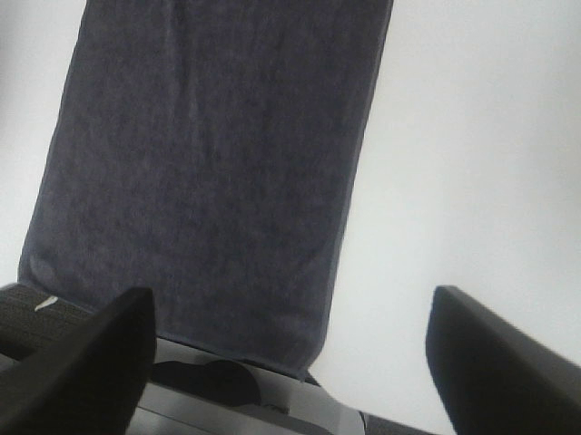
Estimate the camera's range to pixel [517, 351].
That's 3.4 inches.
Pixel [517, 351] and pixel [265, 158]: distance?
Straight line: 13.7 inches.
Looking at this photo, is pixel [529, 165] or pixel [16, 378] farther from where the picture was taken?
It would be pixel [529, 165].
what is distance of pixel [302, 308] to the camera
Close to 15.8 inches.
